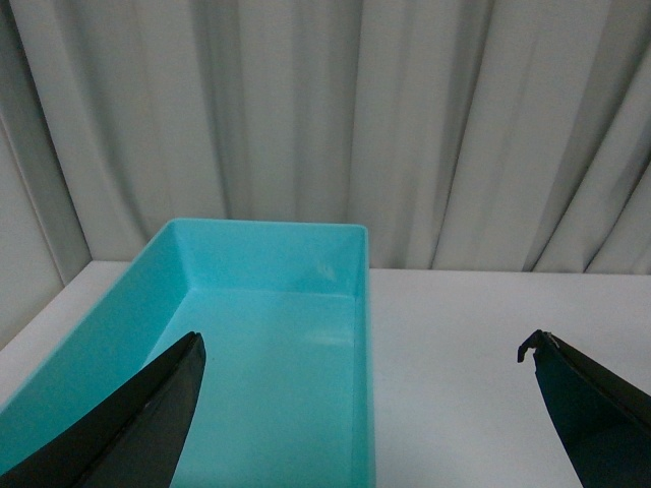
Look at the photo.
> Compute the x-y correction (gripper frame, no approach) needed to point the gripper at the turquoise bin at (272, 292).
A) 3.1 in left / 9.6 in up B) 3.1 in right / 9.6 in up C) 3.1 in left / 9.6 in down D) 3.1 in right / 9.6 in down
C)
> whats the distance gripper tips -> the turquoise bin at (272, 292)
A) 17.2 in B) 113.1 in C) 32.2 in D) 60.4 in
A)
